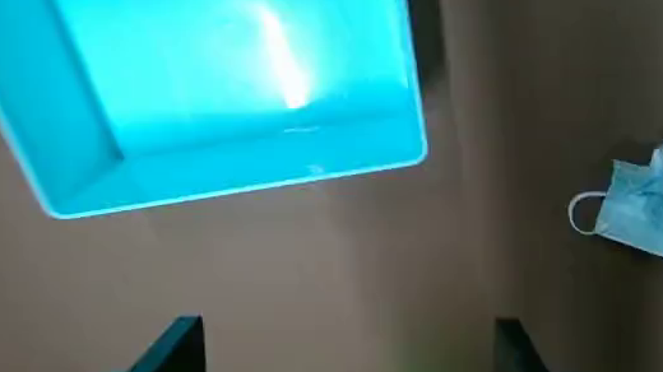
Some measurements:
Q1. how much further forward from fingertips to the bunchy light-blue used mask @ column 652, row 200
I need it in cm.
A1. 34.0 cm.

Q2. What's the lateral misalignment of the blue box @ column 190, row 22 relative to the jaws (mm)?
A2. 165 mm left.

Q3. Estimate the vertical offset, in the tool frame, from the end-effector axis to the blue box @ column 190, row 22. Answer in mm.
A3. 142 mm up.

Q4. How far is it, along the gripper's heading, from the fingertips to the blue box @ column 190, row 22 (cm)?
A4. 30.4 cm.

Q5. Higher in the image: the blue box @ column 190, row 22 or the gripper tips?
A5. The blue box @ column 190, row 22.

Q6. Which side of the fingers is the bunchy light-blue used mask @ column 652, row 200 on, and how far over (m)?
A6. 0.277 m right.

